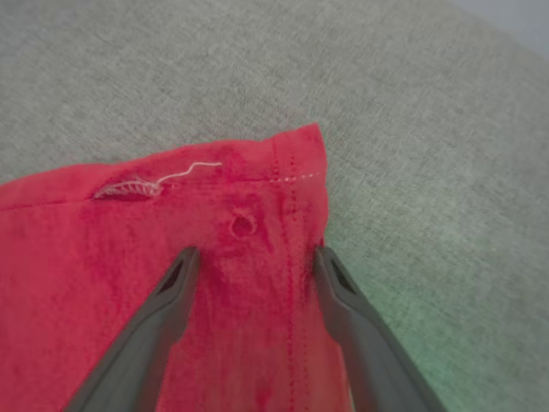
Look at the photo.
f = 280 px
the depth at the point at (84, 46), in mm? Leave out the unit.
134

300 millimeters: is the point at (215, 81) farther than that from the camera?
No.

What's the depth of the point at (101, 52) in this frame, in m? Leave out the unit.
0.134

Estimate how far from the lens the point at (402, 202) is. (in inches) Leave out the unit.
5.3

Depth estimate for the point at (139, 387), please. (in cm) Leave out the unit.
5.6

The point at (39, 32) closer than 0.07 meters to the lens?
No.

